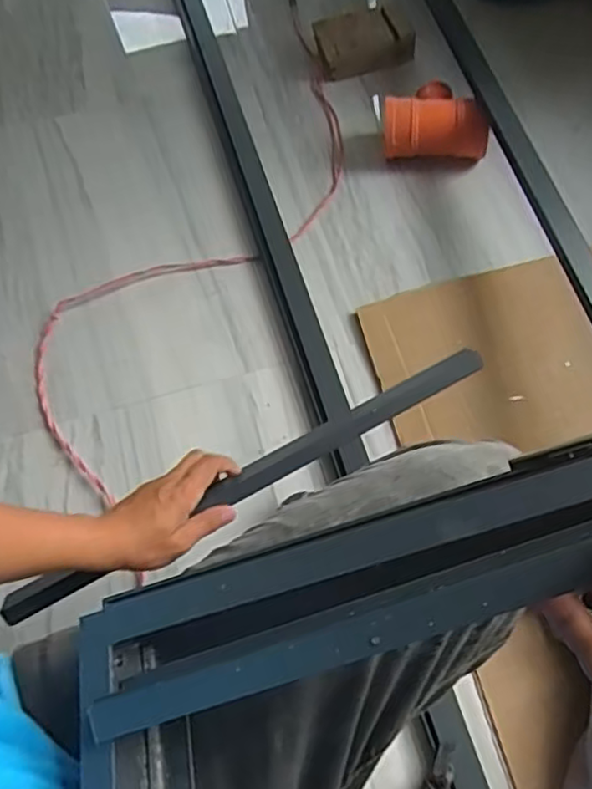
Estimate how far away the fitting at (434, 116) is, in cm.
101.8
